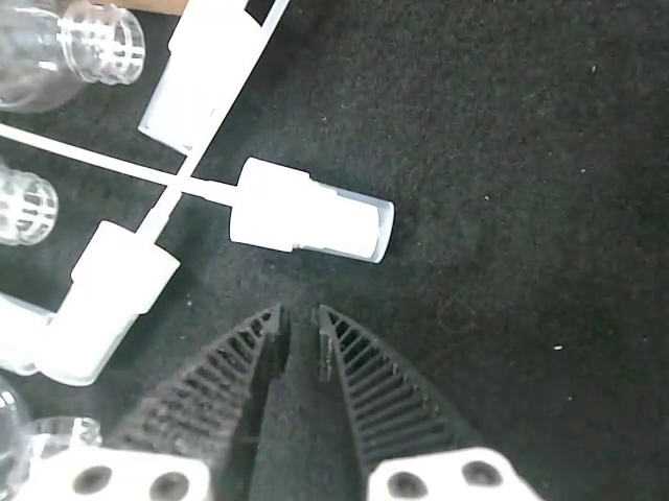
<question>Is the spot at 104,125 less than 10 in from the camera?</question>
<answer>yes</answer>
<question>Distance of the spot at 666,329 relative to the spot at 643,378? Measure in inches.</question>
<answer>around 0.6 in</answer>
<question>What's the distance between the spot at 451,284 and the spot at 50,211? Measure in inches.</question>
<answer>around 4.8 in</answer>
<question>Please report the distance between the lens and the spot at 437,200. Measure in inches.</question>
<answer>around 5.4 in</answer>
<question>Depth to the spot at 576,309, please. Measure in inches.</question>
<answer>around 5.3 in</answer>
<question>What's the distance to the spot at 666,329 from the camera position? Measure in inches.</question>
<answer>around 5.2 in</answer>
